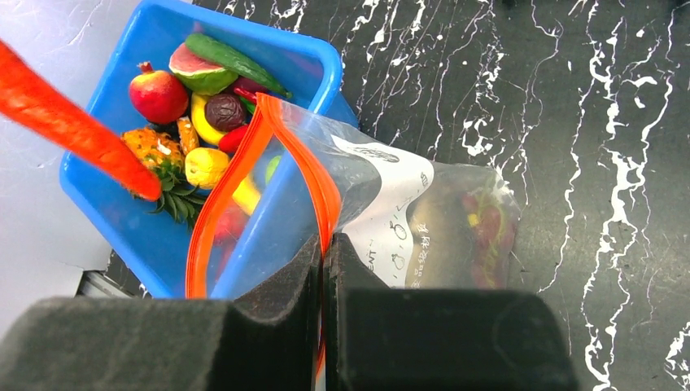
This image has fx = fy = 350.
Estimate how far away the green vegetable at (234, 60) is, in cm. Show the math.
Actual span ≈ 13.4 cm
Endpoints: (186, 38), (276, 80)
Span in pixels = √((276 - 186)² + (80 - 38)²) = 99 px
Depth = focal length · actual span / span in pixels = 350 · 13.4 / 99 = 47.4 cm
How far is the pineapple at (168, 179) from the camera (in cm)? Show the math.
Actual span ≈ 16.1 cm
Endpoints: (146, 127), (188, 226)
Span in pixels = √((188 - 146)² + (226 - 127)²) = 108 px
Depth = focal length · actual span / span in pixels = 350 · 16.1 / 108 = 52.2 cm
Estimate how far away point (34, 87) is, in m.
0.184
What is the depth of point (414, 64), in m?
0.421
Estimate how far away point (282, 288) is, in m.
0.089
